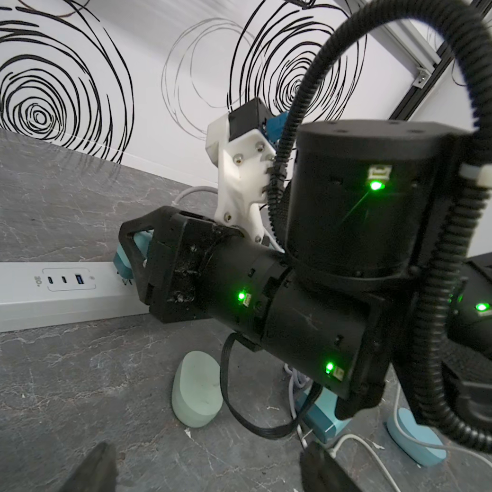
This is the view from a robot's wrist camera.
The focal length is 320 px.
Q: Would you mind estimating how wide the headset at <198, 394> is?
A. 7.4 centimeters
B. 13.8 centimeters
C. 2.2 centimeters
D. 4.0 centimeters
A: D.
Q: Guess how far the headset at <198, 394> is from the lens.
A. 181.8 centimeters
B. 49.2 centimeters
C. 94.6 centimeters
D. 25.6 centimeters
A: D.
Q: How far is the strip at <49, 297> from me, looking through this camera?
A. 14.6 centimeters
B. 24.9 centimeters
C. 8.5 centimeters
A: B.
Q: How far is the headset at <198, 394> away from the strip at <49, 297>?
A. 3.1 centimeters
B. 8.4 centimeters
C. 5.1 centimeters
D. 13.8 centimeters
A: D.
